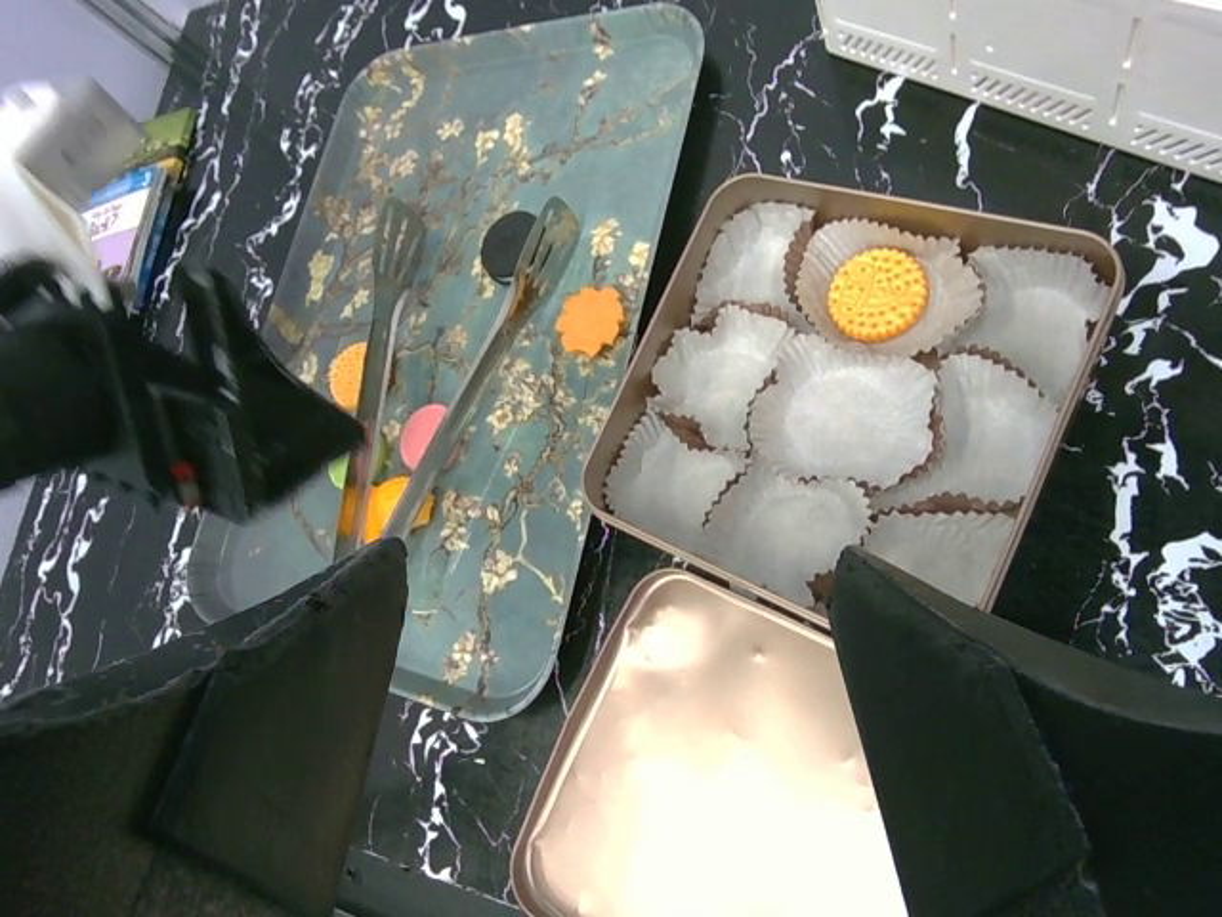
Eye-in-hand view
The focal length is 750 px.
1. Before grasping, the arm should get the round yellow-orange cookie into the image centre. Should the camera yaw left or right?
right
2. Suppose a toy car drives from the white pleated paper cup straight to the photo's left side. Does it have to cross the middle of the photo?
yes
